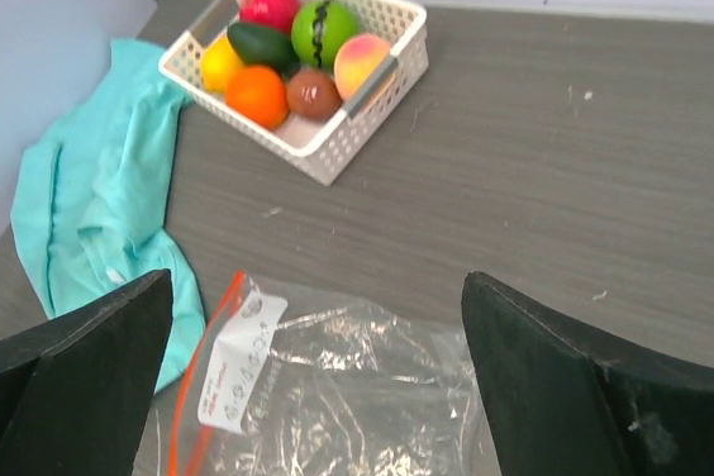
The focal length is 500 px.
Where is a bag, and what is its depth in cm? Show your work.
Position in the image: (327, 405)
Endpoints: (180, 394), (479, 419)
Size in pixels = √((479 − 180)² + (419 − 394)²) = 300 px
True size ≈ 26.8 cm
Depth = focal length × true size ÷ size in pixels = 500 × 26.8 ÷ 300 = 44.7 cm
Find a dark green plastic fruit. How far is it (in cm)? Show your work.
Position in the image: (260, 44)
Endpoints: (228, 37), (296, 55)
Size in pixels = √((296 − 228)² + (55 − 37)²) = 70 px
True size ≈ 8.8 cm
Depth = focal length × true size ÷ size in pixels = 500 × 8.8 ÷ 70 = 62.9 cm
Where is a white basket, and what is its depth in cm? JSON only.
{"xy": [319, 148], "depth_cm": 49.9}
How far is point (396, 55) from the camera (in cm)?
50.5
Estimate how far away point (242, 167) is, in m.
0.627
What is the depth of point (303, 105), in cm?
57.3
